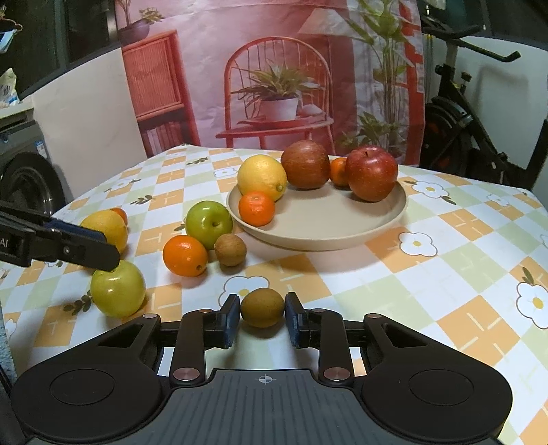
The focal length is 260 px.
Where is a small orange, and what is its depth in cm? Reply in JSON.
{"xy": [185, 255], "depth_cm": 20.1}
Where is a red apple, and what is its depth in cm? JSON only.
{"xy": [372, 169], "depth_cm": 23.6}
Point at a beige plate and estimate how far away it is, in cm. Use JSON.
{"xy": [326, 218], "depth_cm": 25.8}
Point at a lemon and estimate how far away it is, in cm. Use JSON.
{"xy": [259, 173], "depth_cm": 26.8}
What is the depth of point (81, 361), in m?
0.051
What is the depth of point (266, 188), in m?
0.265
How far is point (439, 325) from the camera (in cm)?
13.6
